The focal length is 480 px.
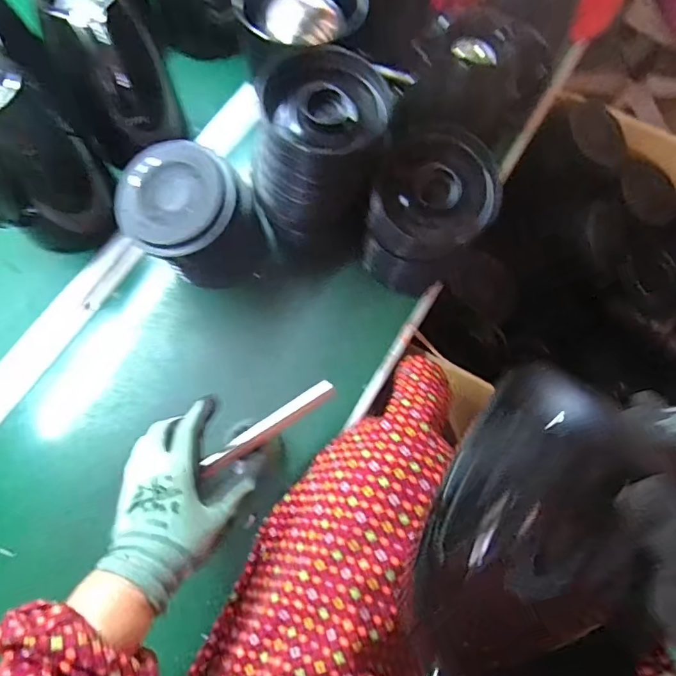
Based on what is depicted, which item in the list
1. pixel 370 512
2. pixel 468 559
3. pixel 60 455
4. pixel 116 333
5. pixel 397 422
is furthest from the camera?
pixel 116 333

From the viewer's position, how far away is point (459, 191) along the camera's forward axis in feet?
1.57

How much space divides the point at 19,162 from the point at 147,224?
14.5 cm

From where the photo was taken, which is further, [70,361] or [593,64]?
[593,64]

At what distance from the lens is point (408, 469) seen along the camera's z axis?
41.3cm

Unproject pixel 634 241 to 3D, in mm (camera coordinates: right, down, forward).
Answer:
(440, -143, 716)

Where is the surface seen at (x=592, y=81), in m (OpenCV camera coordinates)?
(0.880, -0.886, 1.664)

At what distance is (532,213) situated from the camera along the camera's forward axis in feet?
2.46

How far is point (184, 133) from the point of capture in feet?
2.14

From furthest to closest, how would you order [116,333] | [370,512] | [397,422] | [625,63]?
[625,63], [116,333], [397,422], [370,512]

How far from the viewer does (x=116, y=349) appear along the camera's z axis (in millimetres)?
570

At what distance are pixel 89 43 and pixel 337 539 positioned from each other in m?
0.51

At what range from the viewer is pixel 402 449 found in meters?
0.42

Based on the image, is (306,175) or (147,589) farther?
(306,175)

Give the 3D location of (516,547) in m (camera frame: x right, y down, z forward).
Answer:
(0.118, 0.137, 0.316)

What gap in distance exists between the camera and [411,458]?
42.0cm

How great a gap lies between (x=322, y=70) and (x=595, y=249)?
1.564 ft

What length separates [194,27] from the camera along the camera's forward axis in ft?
2.23

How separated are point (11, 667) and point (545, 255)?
77.4 cm

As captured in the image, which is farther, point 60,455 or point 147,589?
point 60,455

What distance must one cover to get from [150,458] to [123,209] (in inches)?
10.21

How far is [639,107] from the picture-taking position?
153.8cm
